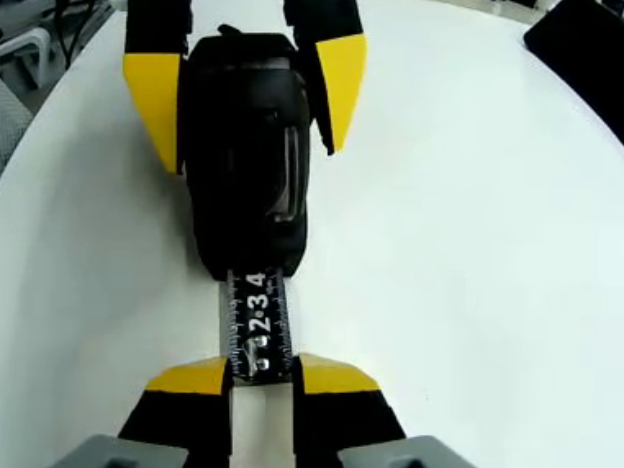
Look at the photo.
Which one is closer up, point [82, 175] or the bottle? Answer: bottle not visible
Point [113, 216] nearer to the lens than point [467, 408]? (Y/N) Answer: N
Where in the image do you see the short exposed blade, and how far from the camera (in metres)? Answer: [256, 318], 0.134 meters
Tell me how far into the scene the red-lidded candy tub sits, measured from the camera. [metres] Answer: red-lidded candy tub not visible
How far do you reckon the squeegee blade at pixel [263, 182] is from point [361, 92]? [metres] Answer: not in view
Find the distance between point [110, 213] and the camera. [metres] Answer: 0.158
